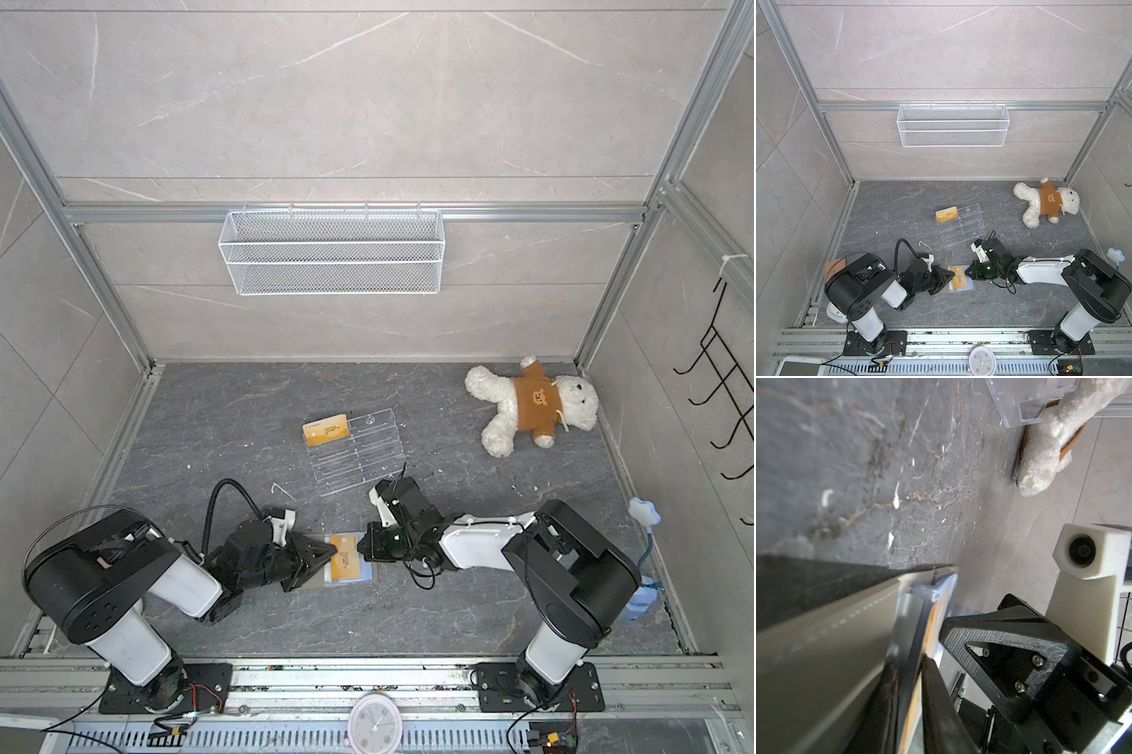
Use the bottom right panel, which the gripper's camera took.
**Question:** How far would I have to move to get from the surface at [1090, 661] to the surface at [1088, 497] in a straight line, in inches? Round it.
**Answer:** 26 in

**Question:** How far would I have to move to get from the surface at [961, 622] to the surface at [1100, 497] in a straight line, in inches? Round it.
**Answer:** 29 in

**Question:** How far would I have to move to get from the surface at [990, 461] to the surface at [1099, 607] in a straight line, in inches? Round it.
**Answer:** 5 in

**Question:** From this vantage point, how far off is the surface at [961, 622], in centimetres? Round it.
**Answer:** 14 cm

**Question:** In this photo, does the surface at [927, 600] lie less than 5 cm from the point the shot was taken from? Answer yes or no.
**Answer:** no

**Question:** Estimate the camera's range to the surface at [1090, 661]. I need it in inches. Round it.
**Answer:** 6 in

